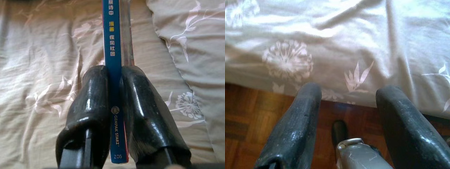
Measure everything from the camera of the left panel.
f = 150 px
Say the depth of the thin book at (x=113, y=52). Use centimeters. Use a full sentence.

Judging by eye, the thin book at (x=113, y=52) is 9.3 cm from the camera.

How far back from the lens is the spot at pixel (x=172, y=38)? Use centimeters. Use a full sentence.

The distance from the camera to the spot at pixel (x=172, y=38) is 35.3 cm.

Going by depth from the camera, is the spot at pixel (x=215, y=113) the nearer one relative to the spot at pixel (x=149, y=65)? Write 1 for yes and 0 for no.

1

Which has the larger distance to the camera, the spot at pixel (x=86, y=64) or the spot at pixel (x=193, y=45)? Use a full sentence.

Ranking the spot at pixel (x=86, y=64) and the spot at pixel (x=193, y=45) by depth, the farther comes out as the spot at pixel (x=86, y=64).

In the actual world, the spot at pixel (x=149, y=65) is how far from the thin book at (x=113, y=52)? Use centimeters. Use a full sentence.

The 3D distance between the spot at pixel (x=149, y=65) and the thin book at (x=113, y=52) comes to 30.7 cm.

